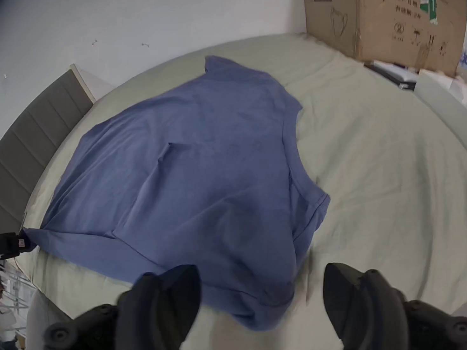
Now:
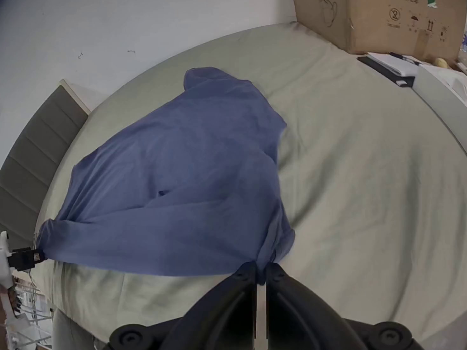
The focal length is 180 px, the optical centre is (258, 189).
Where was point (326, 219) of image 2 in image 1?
[347, 184]
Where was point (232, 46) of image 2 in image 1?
[244, 48]
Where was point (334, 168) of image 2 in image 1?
[350, 143]
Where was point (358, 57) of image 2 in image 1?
[364, 64]
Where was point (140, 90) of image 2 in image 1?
[151, 80]
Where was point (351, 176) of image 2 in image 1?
[365, 150]
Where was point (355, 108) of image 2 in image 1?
[364, 101]
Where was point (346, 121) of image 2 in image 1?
[356, 109]
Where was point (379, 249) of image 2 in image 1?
[399, 213]
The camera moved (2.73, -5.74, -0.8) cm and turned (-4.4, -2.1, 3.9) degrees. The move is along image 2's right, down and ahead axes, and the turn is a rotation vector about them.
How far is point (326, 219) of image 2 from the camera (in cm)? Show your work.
Match in image 1: (347, 184)
Lens distortion: too large to triangulate
Depth ≈ 18.2 cm
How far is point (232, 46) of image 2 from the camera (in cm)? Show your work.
Match in image 1: (244, 48)
Lens distortion: too large to triangulate
Depth ≈ 54.9 cm
